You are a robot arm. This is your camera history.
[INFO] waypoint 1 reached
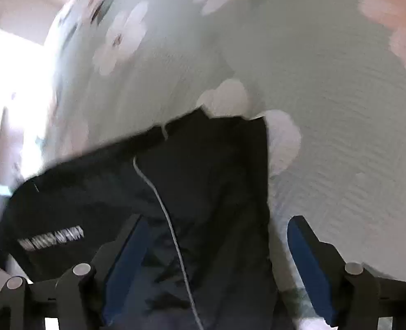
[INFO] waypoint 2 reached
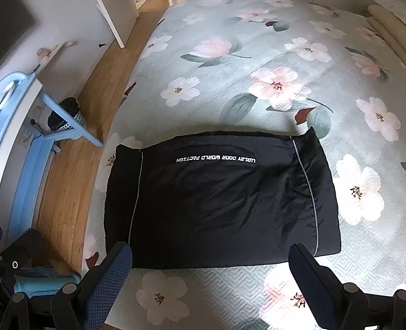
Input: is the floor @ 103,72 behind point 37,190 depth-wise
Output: Yes.
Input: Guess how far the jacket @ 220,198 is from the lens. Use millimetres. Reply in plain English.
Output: Depth: 411 millimetres.
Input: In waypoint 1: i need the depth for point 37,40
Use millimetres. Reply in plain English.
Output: Roughly 1767 millimetres from the viewpoint.
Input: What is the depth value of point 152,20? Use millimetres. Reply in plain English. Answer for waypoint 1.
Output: Roughly 447 millimetres.
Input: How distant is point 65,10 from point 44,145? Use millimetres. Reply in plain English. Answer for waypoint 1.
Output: It comes to 718 millimetres.
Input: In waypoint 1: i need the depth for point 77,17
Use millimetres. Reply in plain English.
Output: That's 756 millimetres.
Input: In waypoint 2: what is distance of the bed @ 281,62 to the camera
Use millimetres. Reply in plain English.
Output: Depth: 701 millimetres.
